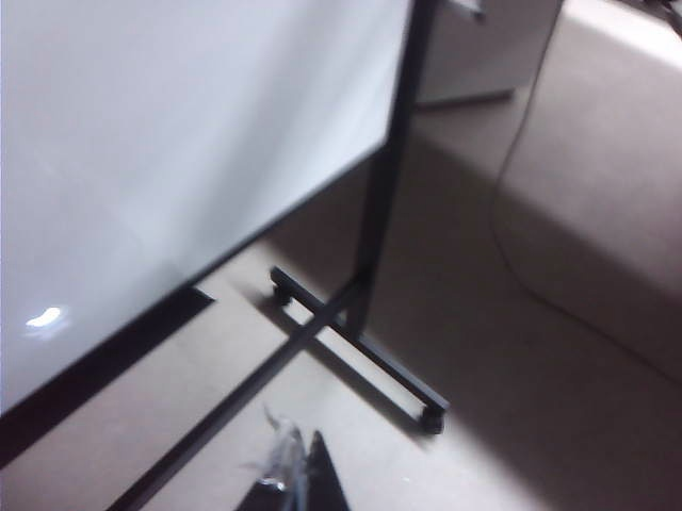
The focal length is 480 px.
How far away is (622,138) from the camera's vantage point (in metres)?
1.787

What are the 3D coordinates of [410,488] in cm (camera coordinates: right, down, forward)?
(12.7, 48.4, 101.5)

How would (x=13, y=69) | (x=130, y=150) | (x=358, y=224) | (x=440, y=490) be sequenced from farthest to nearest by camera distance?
(x=358, y=224) → (x=440, y=490) → (x=130, y=150) → (x=13, y=69)

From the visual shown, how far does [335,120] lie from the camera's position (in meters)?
0.512

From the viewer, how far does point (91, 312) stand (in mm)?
392

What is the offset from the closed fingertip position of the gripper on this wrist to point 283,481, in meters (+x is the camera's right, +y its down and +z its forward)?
(-0.002, 0.000, -0.014)

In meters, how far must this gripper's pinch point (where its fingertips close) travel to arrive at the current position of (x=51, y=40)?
0.266

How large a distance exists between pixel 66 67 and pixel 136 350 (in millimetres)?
250

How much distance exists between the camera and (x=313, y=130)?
0.492 metres

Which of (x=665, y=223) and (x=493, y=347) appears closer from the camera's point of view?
(x=493, y=347)

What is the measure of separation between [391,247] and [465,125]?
66.2cm

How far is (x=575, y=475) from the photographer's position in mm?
1051

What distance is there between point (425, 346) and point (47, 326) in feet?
3.176

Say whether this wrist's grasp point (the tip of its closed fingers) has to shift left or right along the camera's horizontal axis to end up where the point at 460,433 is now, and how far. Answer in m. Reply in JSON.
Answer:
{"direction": "right", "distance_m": 0.258}

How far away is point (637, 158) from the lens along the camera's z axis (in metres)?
1.728

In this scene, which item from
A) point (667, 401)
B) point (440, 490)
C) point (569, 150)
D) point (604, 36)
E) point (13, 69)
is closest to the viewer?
point (13, 69)

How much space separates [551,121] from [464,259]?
0.791 m

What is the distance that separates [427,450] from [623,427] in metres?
0.468

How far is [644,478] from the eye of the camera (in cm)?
105.6

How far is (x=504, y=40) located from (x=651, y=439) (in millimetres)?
1291

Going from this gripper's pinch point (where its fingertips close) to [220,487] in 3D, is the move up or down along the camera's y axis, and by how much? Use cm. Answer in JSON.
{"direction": "down", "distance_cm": 43.4}

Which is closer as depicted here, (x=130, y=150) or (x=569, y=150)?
(x=130, y=150)

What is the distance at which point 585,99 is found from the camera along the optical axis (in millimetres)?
1921

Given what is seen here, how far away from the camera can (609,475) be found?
3.464 ft

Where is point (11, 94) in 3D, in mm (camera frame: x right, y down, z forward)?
(-178, -86, 254)

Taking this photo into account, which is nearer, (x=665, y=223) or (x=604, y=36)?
(x=665, y=223)

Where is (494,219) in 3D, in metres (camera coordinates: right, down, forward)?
(0.450, -0.115, 1.505)
